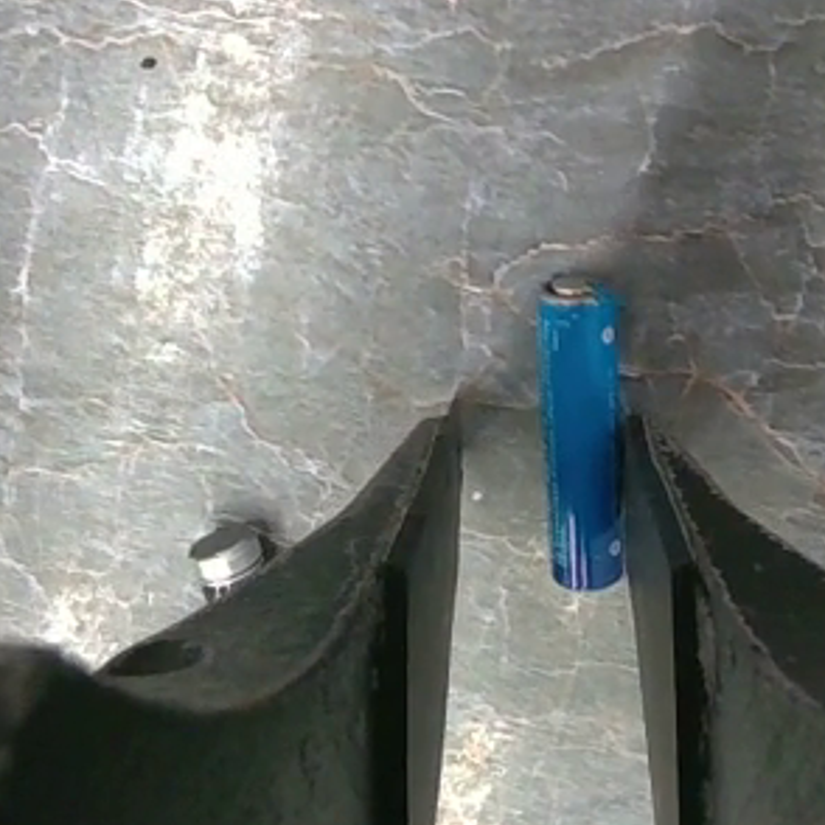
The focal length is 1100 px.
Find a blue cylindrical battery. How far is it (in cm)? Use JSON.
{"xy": [579, 318], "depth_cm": 13.9}
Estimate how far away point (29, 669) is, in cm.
3.5
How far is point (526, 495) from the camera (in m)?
0.157
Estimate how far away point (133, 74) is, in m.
0.142
